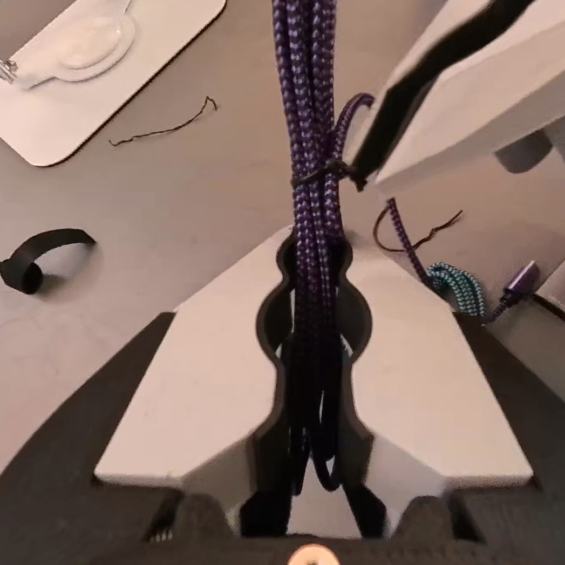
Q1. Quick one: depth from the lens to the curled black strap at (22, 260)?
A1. 11.6 in.

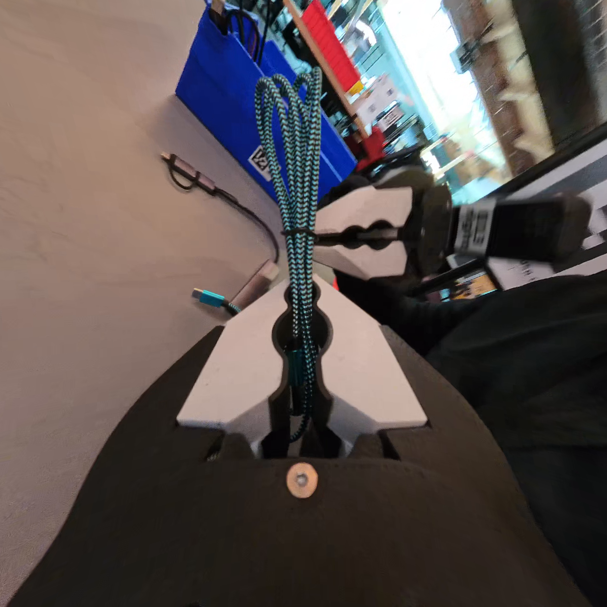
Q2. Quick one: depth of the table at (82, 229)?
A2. 6.9 in.

